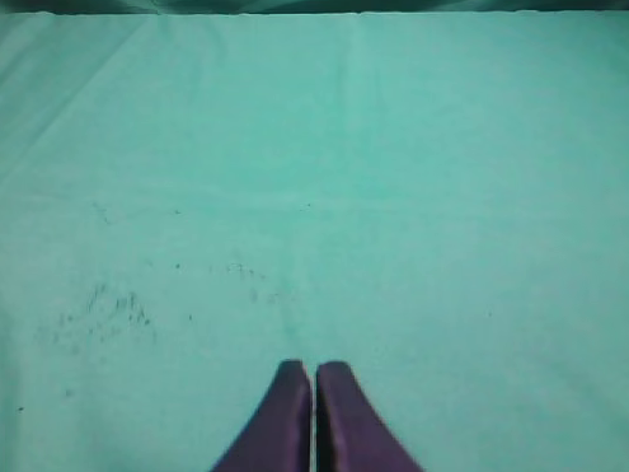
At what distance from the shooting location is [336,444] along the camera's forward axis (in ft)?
0.282

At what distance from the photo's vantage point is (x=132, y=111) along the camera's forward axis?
519 mm

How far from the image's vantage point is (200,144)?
0.470m

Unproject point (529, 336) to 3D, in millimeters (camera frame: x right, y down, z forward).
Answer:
(105, 49, 309)

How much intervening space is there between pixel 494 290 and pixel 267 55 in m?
0.358

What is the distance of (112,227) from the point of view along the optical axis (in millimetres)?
395

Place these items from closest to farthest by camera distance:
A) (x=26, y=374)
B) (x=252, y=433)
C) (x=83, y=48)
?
(x=252, y=433) < (x=26, y=374) < (x=83, y=48)

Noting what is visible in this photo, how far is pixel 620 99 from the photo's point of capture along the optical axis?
490mm

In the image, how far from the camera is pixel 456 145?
0.450 meters

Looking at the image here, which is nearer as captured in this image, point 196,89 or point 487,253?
point 487,253

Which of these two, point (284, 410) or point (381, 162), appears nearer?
point (284, 410)

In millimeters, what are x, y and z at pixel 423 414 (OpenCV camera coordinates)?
(48, 78, 277)

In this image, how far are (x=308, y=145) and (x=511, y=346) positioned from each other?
0.221m

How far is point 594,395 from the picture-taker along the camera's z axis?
281 mm

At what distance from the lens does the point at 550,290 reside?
33.3cm

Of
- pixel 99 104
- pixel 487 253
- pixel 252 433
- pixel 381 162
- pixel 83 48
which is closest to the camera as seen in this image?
pixel 252 433

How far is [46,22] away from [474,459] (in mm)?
664

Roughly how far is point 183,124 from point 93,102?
97mm

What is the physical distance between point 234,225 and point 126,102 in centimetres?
21.0

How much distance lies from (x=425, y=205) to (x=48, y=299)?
0.751 feet

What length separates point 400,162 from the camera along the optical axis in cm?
43.8

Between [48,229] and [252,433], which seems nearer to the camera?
[252,433]

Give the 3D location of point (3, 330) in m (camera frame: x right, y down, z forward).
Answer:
(-0.162, 0.049, 0.328)
